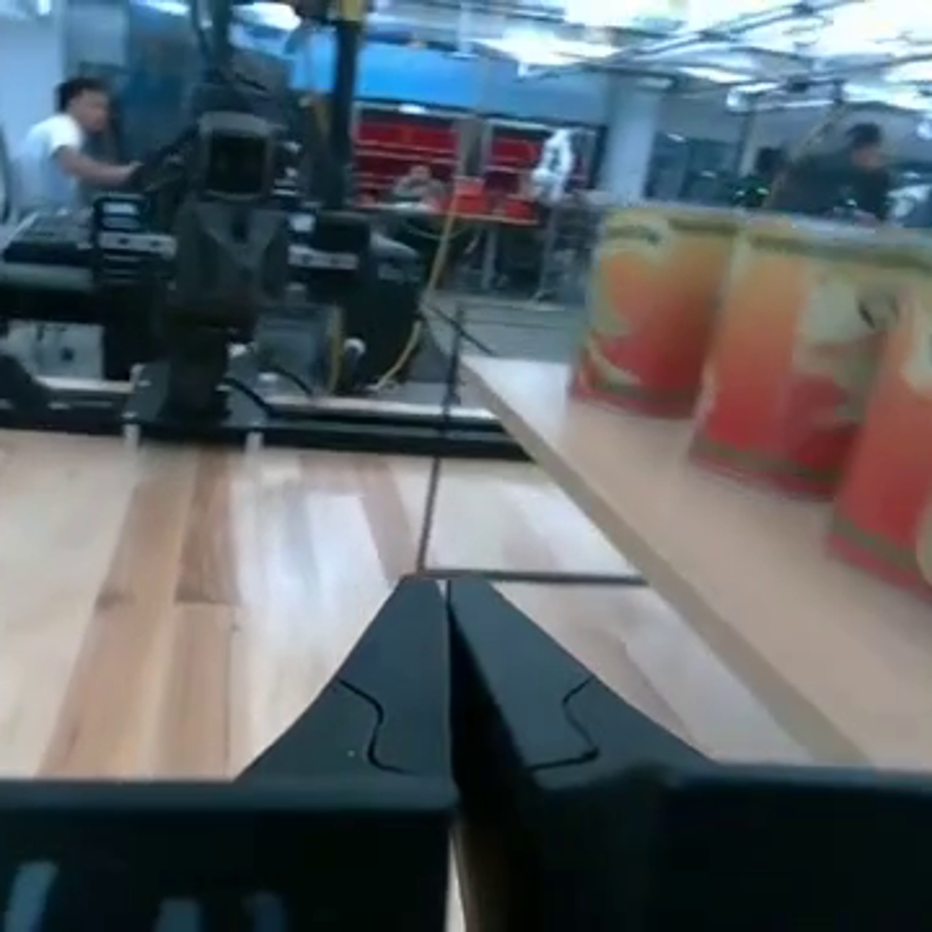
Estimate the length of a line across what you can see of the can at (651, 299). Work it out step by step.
Real size ≈ 9.8 cm
Edges: (626, 406), (674, 207)
Apparent size = √((674 − 626)² + (406 − 207)²) = 205 px
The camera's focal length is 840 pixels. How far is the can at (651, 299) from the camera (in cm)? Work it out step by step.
Depth = focal length × real size ÷ apparent size = 840 × 9.8 ÷ 205 = 40.2 cm
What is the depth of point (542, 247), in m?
4.84
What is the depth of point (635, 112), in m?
4.61
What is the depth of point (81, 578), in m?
0.51
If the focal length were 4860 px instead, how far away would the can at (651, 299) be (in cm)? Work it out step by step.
Depth = focal length × real size ÷ apparent size = 4860 × 9.8 ÷ 205 = 232.3 cm
